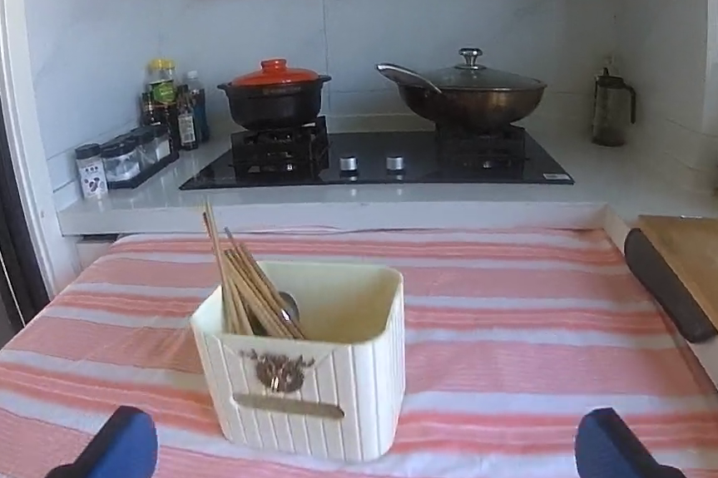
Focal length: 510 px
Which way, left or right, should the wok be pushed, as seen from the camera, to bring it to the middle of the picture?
left
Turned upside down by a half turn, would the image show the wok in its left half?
yes
